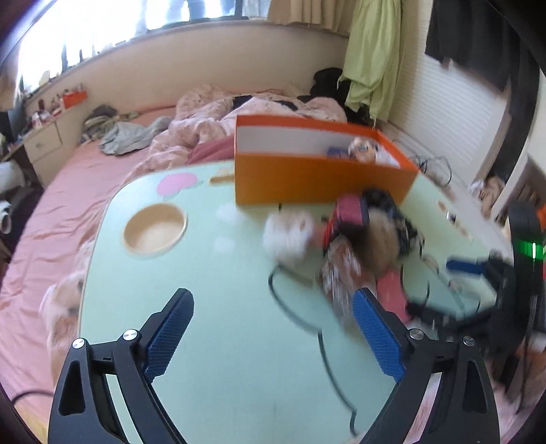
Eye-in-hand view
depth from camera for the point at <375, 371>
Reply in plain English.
Relative to the camera, the point at <375, 371> sits at a depth of 4.9 in.

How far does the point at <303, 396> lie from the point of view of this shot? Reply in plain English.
The camera's distance to the point at <303, 396> comes out to 4.5 in.

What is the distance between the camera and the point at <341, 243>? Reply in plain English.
Measured from the camera, the point at <341, 243> is 6.2 in away.

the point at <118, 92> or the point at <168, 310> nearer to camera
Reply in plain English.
In the comparison between the point at <118, 92> and the point at <168, 310>, the closer to the camera is the point at <168, 310>.

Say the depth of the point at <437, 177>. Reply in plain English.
As far as I can tell, the point at <437, 177> is 26.4 in from the camera.

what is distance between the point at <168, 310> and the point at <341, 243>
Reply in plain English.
The Euclidean distance from the point at <168, 310> to the point at <341, 243> measures 5.1 in.

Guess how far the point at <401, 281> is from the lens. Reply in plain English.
In this image, the depth of the point at <401, 281> is roughly 7.2 in.

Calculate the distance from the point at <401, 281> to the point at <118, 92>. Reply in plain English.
The Euclidean distance from the point at <401, 281> to the point at <118, 92> measures 65.6 in.

